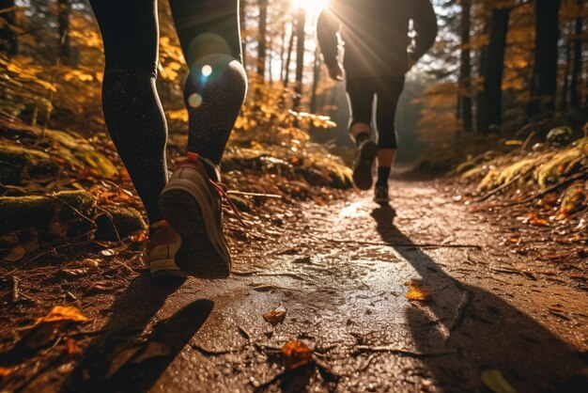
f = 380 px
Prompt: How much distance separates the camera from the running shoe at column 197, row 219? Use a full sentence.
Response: The estimated depth of the running shoe at column 197, row 219 from the camera is 0.700 m.

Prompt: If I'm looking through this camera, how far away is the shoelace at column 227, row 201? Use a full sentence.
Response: The distance between the lens and the shoelace at column 227, row 201 is 0.819 m.

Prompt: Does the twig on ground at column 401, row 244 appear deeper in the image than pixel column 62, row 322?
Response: Yes

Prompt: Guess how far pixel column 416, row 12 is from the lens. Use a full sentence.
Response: The z-distance from the camera to pixel column 416, row 12 is 1.719 m.

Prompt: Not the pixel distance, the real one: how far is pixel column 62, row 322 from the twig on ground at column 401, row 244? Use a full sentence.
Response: distance from pixel column 62, row 322 to the twig on ground at column 401, row 244 is roughly 0.894 m

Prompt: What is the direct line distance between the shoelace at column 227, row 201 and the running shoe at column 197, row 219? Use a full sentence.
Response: distance from the shoelace at column 227, row 201 to the running shoe at column 197, row 219 is roughly 0.128 m

